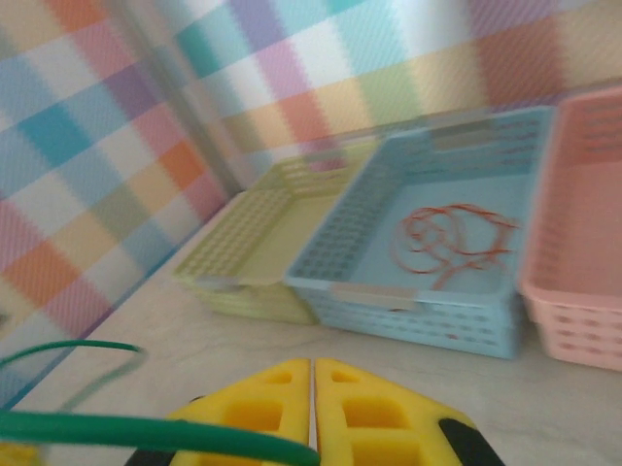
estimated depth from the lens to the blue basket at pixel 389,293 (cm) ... 29.7
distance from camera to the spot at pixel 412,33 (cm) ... 48.6
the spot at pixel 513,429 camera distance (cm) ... 26.1
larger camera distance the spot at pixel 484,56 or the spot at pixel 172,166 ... spot at pixel 172,166
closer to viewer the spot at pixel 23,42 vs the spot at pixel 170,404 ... spot at pixel 170,404
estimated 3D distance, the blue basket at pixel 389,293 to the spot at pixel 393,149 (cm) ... 30.0
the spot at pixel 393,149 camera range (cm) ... 54.0
